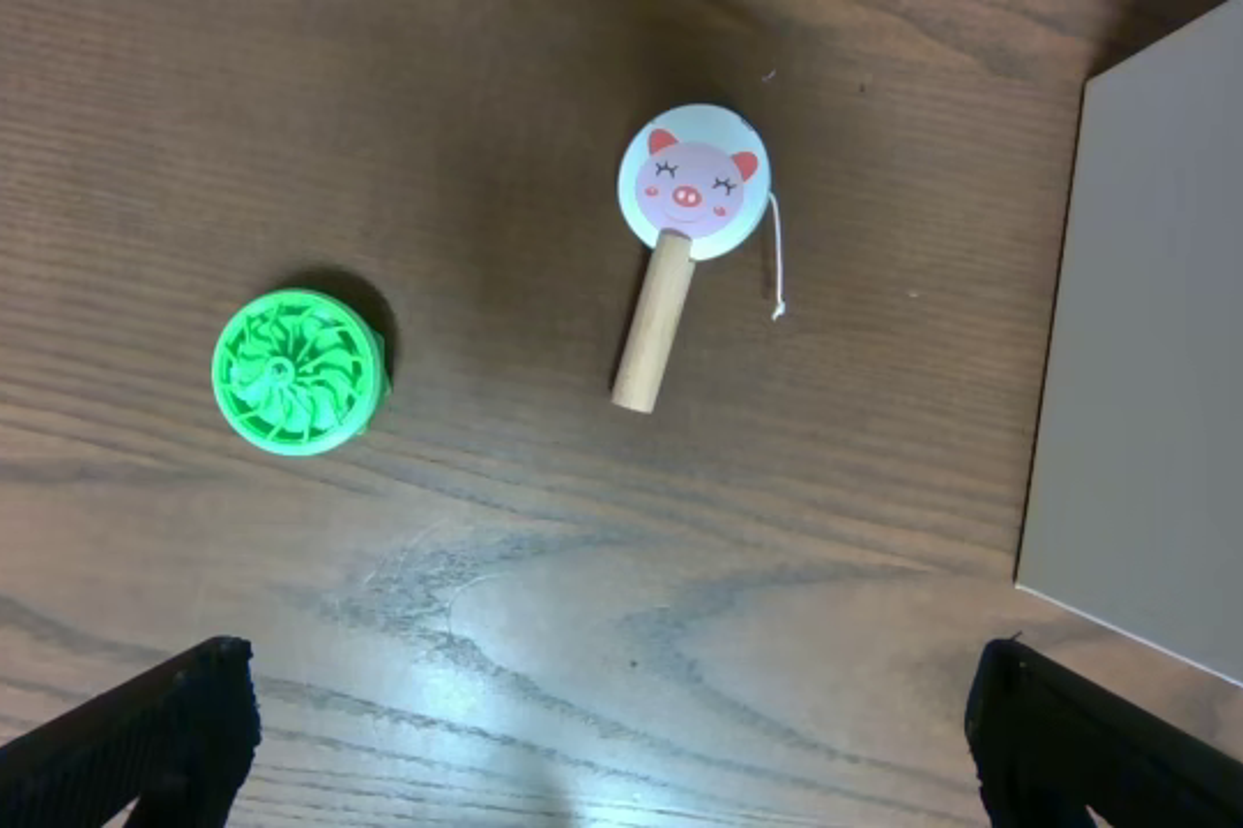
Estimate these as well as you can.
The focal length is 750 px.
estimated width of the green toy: 2 inches.
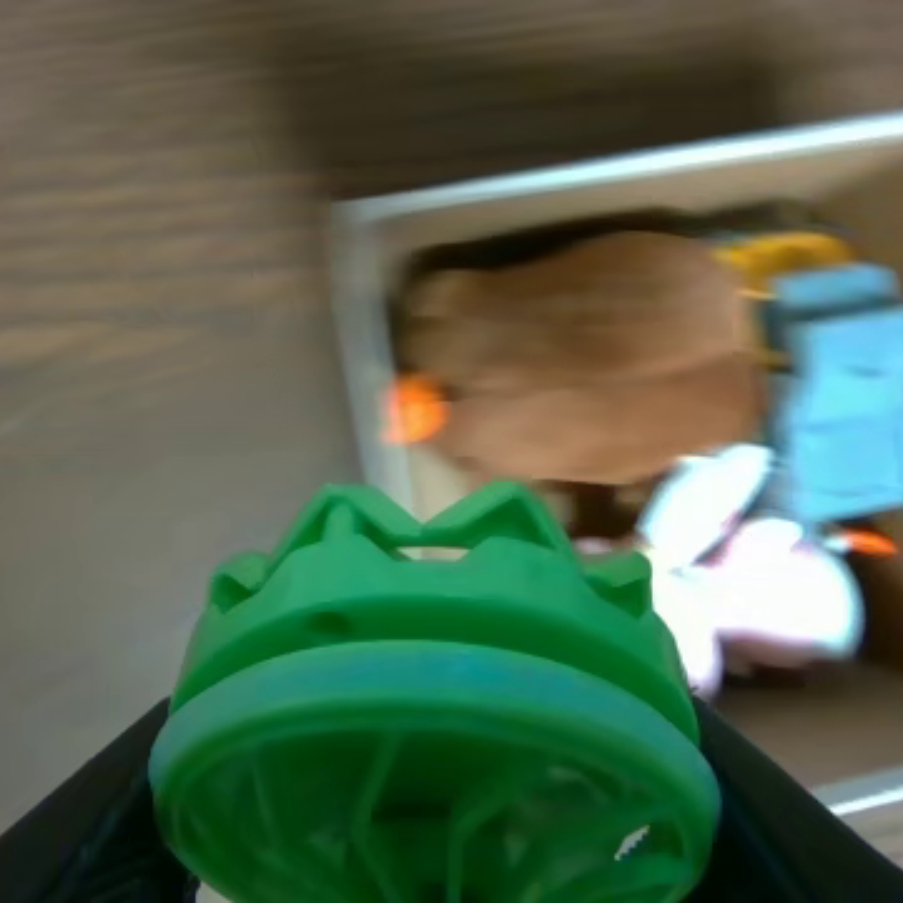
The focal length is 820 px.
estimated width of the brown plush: 4 inches.
